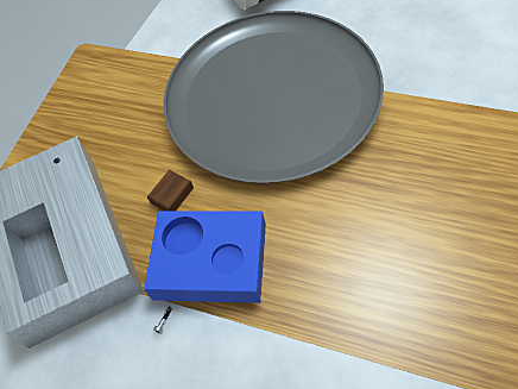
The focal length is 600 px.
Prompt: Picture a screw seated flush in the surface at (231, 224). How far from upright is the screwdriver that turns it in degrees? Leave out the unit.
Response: 0

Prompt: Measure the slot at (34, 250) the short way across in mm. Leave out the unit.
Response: 36

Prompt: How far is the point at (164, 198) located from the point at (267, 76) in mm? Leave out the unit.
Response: 164

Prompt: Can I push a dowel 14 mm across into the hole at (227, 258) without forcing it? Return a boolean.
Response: true

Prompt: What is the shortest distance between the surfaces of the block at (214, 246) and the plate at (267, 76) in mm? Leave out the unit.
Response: 32

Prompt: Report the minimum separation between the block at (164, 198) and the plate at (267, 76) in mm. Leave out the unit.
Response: 16

